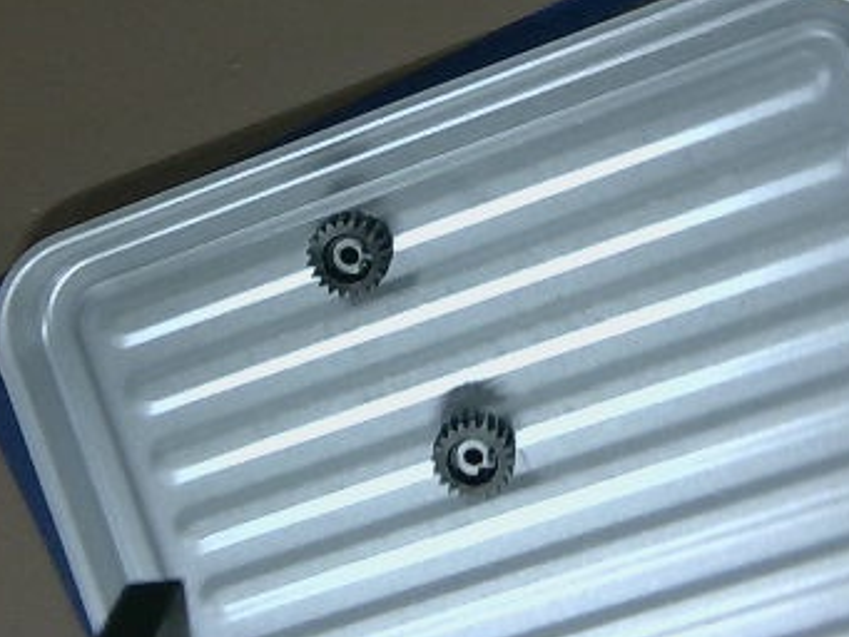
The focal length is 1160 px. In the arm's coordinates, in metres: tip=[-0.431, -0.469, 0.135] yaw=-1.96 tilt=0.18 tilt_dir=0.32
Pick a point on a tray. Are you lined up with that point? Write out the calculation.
Tray: pixel (842, 339)
Going straight down, the gripper lands at: (560, 415)
Error right in the image ~ 0.073 m
Error up in the image ~ 0.020 m
Image right, in the arm's axes = (cos(yaw), sin(yaw)) = (cos(-1.96), sin(-1.96)) = (-0.379, -0.925)
Image up, in the arm's axes = (-sin(yaw), cos(yaw)) = (0.925, -0.379)
Move = error right * image right + error up * image up = 0.073 * (-0.379, -0.925) + 0.020 * (0.925, -0.379) = (-0.009, -0.075) m
New position = tip + move = (-0.431, -0.469) + (-0.009, -0.075) = (-0.440, -0.544) m
Distance to move = sqrt((-0.009)**2 + (-0.075)**2) = 0.076 m
Lined up (within 0.02 m)? 0.076 >= 0.02, so no
